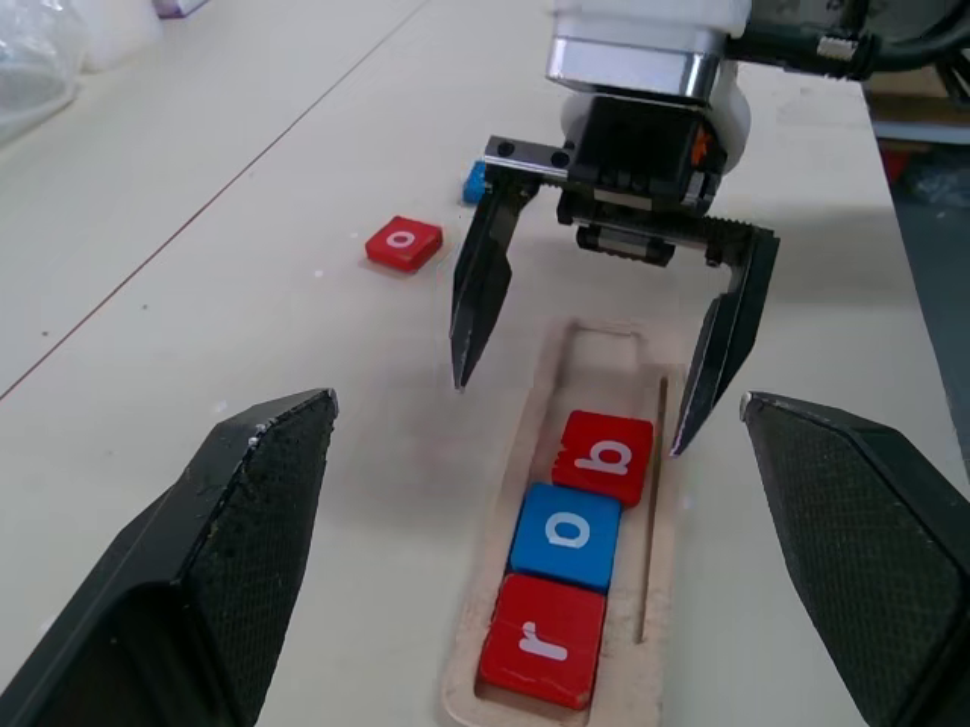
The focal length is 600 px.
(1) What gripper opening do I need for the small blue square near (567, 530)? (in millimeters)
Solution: I'd estimate 31 mm.
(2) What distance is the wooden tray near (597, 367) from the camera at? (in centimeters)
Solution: It's about 24.6 cm away.
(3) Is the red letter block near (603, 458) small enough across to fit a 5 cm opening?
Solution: yes
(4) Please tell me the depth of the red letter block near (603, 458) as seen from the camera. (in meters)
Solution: Estimated at 0.208 m.
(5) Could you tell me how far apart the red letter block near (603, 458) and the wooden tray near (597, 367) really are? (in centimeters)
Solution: Roughly 5.0 cm.
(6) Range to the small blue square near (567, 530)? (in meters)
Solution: The depth is 0.192 m.
